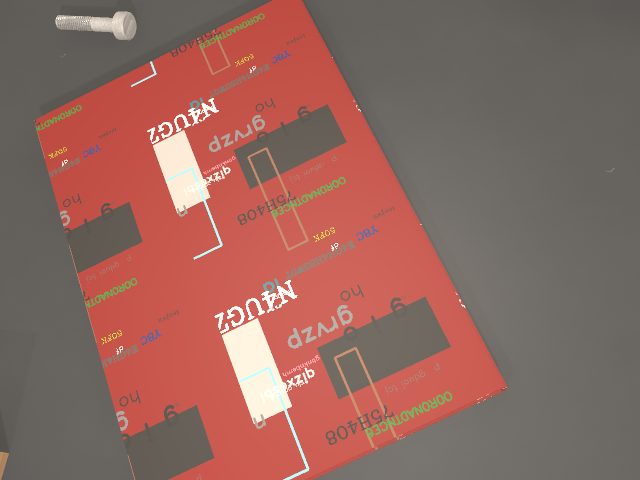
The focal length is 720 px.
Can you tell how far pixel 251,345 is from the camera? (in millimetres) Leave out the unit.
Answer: 312
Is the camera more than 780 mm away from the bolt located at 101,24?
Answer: no
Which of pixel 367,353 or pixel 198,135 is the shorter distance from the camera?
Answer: pixel 367,353
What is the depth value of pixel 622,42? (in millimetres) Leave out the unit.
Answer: 336
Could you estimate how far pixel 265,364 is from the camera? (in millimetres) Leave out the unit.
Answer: 308
